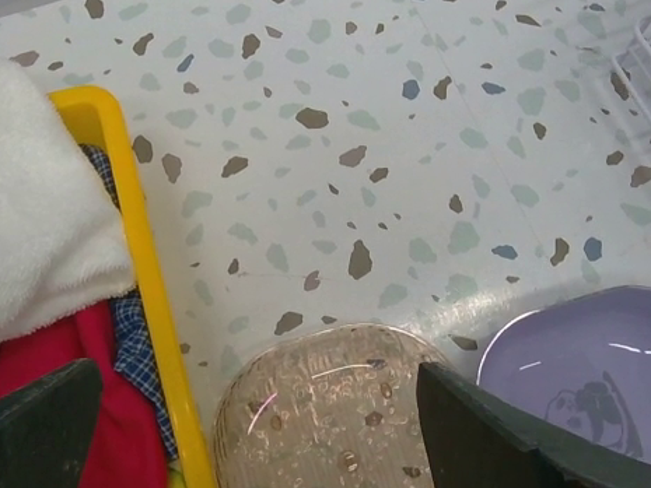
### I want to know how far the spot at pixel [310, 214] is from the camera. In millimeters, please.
347 millimeters.

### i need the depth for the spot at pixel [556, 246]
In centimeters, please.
35 centimeters.

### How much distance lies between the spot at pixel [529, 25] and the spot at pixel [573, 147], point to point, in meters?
0.10 meters.

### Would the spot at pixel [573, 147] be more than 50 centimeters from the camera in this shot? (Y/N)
N.

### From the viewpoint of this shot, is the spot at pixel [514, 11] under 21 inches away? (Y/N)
Y.

